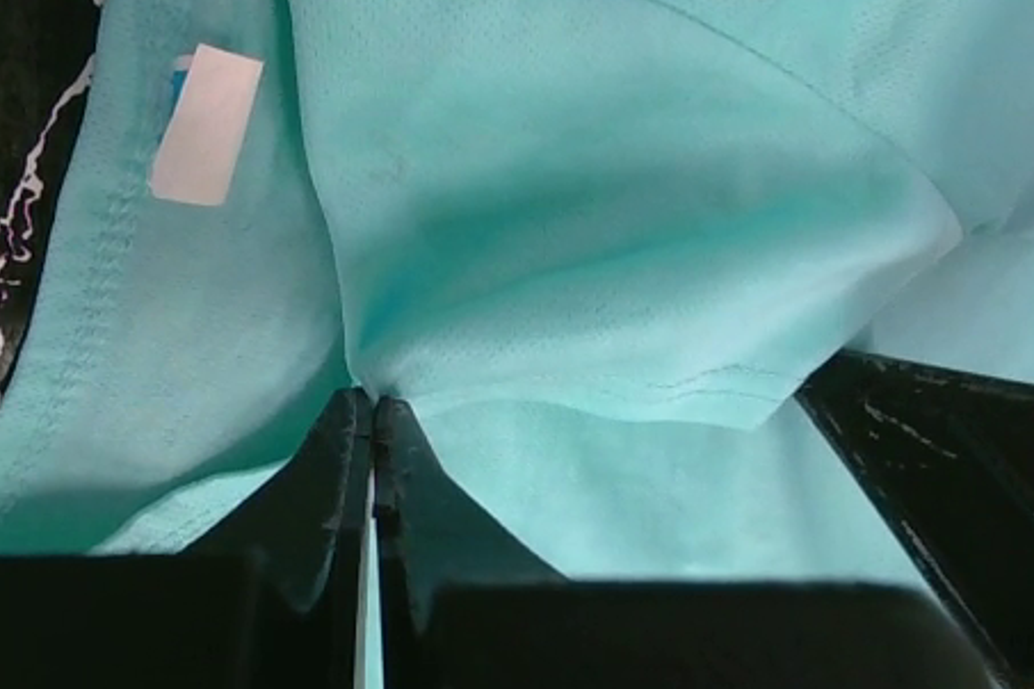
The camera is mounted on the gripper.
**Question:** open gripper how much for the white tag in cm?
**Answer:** 1.2 centimeters.

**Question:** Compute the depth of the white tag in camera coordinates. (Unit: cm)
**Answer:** 14.9 centimeters.

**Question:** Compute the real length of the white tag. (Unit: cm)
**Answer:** 2.6 centimeters.

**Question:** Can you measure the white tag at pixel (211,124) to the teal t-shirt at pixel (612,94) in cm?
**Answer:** 7.6 centimeters.

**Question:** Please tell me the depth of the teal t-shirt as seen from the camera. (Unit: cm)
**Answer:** 17.0 centimeters.

